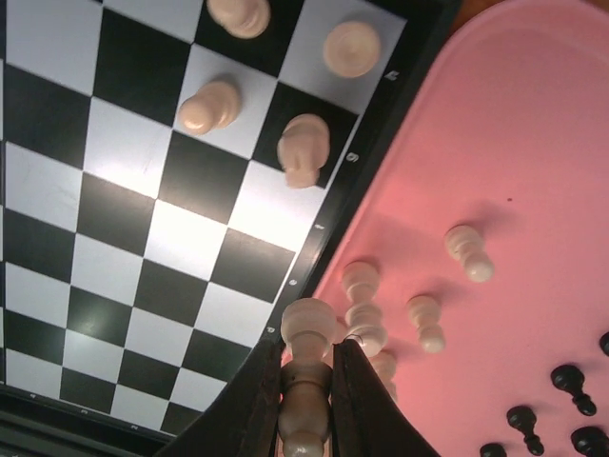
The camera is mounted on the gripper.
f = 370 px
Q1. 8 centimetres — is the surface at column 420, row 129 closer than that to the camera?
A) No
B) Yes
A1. A

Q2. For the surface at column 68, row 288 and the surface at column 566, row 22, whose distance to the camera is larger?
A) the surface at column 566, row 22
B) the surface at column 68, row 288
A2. B

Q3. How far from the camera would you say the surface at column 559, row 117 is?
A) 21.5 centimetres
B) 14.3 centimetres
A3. B

